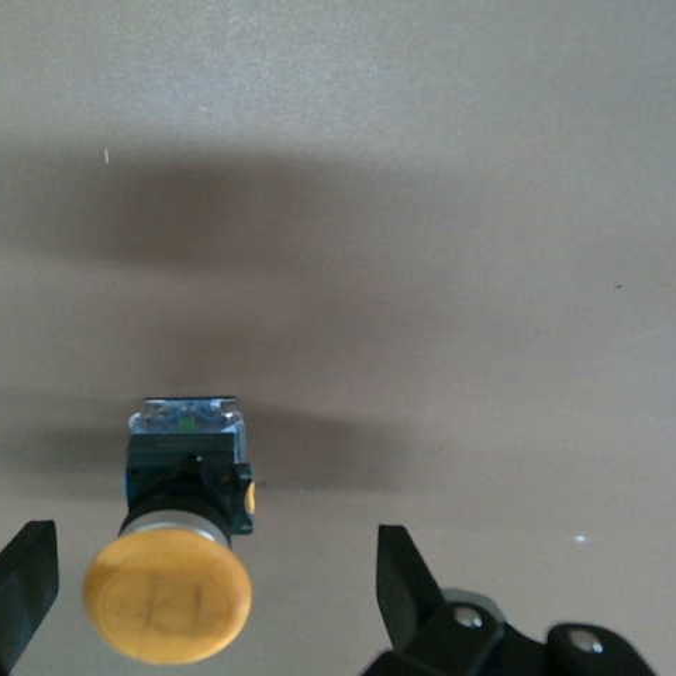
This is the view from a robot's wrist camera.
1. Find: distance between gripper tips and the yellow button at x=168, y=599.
1.7 inches
